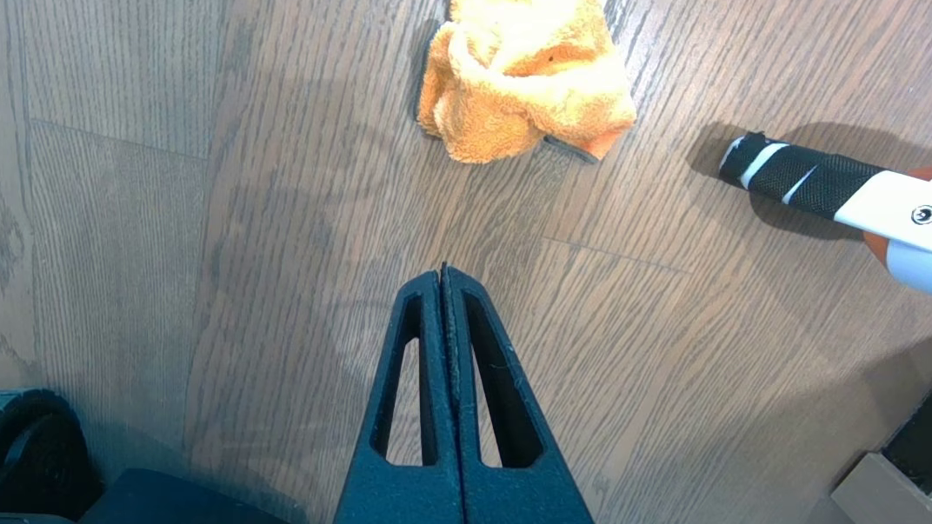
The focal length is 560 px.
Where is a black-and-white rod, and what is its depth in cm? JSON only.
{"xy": [801, 182], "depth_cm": 31.4}
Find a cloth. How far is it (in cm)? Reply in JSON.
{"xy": [523, 78], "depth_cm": 31.6}
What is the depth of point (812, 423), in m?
0.488
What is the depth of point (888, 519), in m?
0.466
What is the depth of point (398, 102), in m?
0.387
